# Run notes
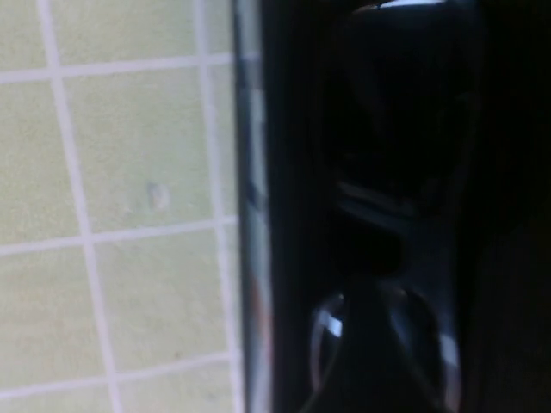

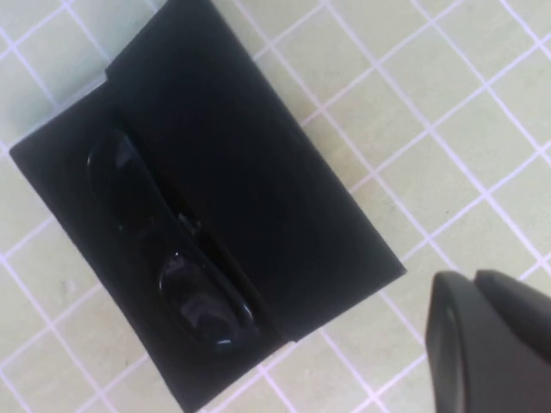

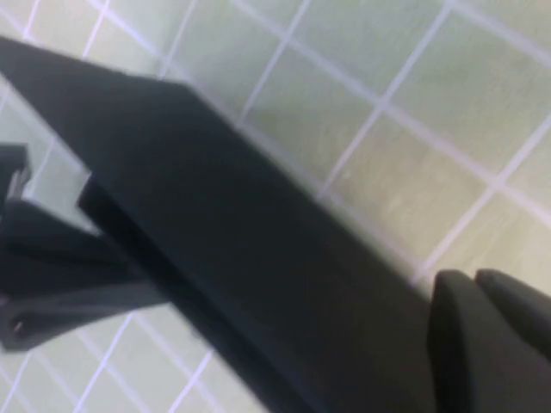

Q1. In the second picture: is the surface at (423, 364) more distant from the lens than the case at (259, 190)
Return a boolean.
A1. True

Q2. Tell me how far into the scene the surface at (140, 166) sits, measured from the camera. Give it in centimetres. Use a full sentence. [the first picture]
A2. The camera sees the surface at (140, 166) at a depth of 14.8 centimeters.

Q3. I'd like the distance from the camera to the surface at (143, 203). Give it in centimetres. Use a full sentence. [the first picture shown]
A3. As far as I can tell, the surface at (143, 203) is 15.1 centimeters from the camera.

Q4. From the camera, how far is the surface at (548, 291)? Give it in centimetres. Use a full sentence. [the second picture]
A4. The z-distance from the camera to the surface at (548, 291) is 29.6 centimeters.

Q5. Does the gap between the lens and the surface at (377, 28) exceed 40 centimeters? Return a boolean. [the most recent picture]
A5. False

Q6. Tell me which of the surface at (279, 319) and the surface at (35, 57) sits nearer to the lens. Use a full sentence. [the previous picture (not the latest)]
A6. When the surface at (279, 319) and the surface at (35, 57) are compared by distance to the camera, the closer is the surface at (279, 319).

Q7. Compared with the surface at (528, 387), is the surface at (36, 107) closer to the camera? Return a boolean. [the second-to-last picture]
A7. False

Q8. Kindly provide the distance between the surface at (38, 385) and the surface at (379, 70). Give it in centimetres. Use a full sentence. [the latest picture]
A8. The distance of the surface at (38, 385) from the surface at (379, 70) is about 26.9 centimeters.

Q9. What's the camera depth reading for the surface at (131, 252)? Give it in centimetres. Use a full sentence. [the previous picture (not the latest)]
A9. The distance between the camera and the surface at (131, 252) comes out to 26.6 centimeters.

